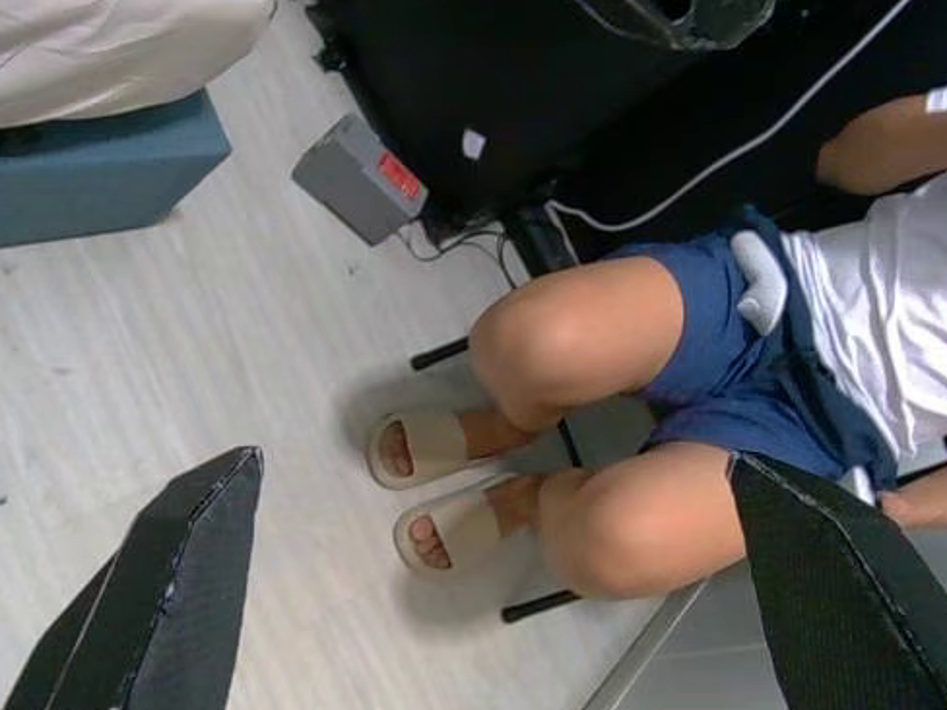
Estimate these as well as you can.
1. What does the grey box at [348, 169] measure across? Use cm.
16.8
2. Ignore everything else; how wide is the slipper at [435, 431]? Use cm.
14.0
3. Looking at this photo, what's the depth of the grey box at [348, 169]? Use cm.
113.6
